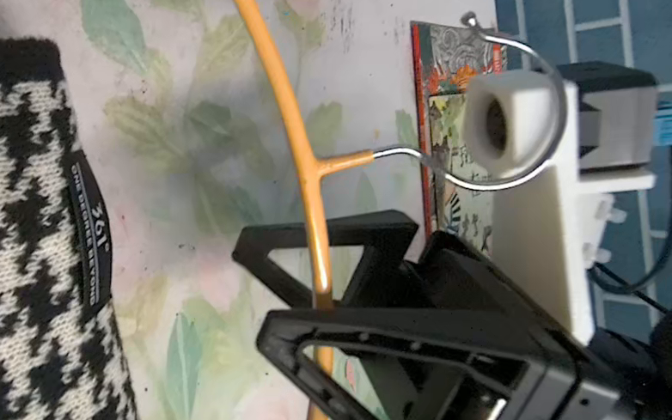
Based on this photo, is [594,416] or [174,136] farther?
[174,136]

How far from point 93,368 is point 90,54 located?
0.129m

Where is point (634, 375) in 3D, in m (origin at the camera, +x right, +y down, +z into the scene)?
(0.097, 0.052, 0.264)

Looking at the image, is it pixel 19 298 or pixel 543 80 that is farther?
pixel 543 80

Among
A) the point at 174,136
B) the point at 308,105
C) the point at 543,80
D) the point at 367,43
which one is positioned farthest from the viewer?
the point at 367,43

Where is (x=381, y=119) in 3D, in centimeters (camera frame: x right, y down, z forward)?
(2.9, -6.3, 46.6)

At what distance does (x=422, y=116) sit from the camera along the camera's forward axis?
515 millimetres

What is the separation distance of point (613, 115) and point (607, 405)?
8.3cm

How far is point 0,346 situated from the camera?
17.0cm

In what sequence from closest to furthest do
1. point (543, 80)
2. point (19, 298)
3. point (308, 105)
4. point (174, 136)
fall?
point (19, 298) → point (543, 80) → point (174, 136) → point (308, 105)

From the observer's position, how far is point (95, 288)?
20.3 centimetres

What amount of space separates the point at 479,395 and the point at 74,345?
0.435ft

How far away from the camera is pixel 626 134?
22.2 centimetres

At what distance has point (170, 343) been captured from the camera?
0.297m

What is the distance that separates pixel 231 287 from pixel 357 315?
12.8cm

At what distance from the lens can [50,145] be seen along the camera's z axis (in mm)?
176

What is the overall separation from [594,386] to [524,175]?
6.2 cm

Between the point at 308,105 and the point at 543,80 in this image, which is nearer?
the point at 543,80

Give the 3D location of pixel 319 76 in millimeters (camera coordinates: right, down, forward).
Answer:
(-12, -82, 398)

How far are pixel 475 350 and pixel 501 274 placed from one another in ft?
0.155

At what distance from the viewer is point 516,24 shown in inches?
27.09

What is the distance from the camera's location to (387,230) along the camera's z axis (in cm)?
27.2

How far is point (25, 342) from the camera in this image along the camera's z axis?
6.99 inches
